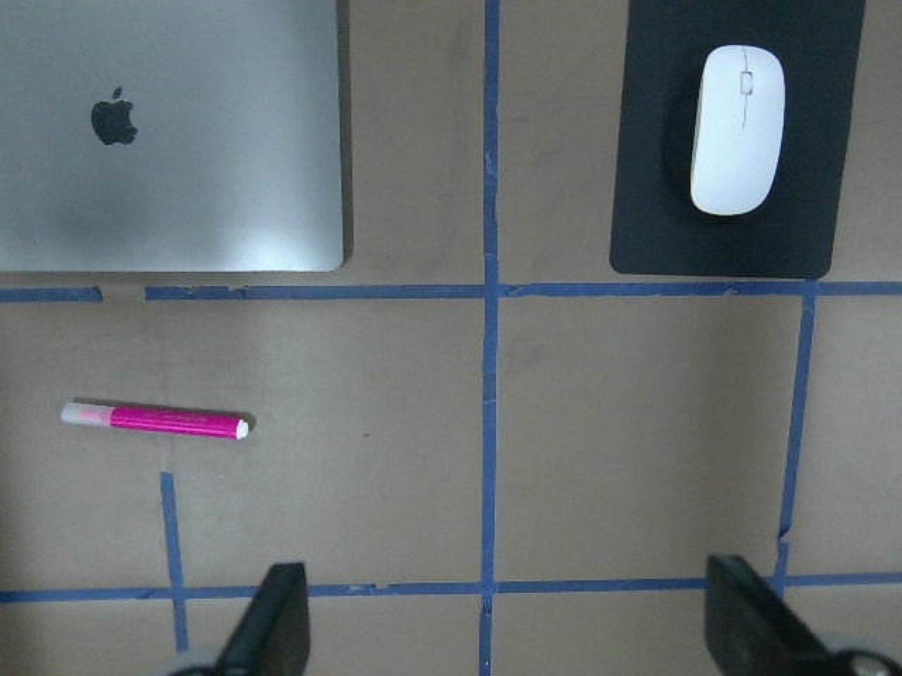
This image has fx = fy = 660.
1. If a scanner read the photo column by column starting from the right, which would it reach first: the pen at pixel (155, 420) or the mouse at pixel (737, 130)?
the mouse
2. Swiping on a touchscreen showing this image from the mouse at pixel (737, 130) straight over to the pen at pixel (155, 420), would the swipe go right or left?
left
